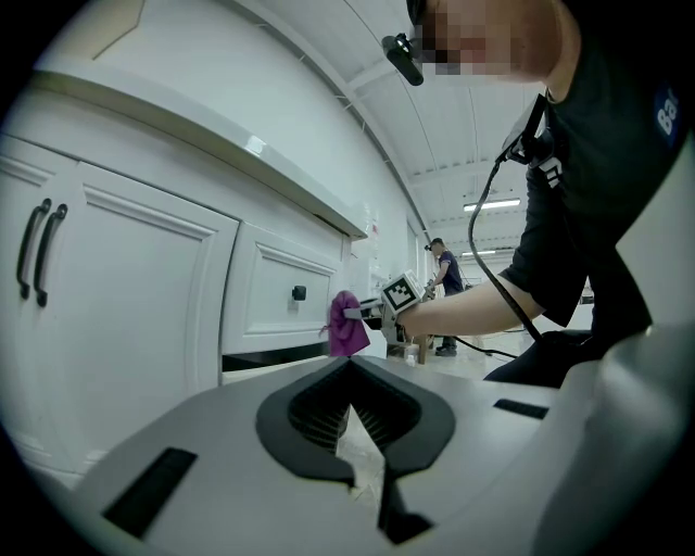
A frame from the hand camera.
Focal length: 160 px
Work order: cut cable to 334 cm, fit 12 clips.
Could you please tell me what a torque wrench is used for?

A torque wrench is used to tighten a bolt or nut to a specific torque.

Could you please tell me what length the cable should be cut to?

The cable should be cut to 334 cm.

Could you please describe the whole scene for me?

The view is a round, wide-angle one, with part of a grey and black device in the foreground and white cabinets with dark handles on the left. On the right, a person wearing a dark top and head-mounted gear reaches out with a gripper that holds a purple cloth. Another person stands in the background of the bright room, under a white ceiling with lights.

The cloth @ (x=349, y=324) and point (x=390, y=238): distance?

About 1.96 metres

What is the distance between the camera and the cloth @ (x=349, y=324)?

About 0.40 metres

Distance between point (x=411, y=248) and point (x=315, y=283) please

About 3.77 metres

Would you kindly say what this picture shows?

A person in a dark shirt is using a hand-held gripper to hold a purple cloth beside white cabinets, seen through a wide-angle lens.

Could you estimate how far point (x=315, y=283) is from the camera?

About 0.39 metres

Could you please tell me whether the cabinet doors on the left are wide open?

No, the cabinet doors on the left are closed.

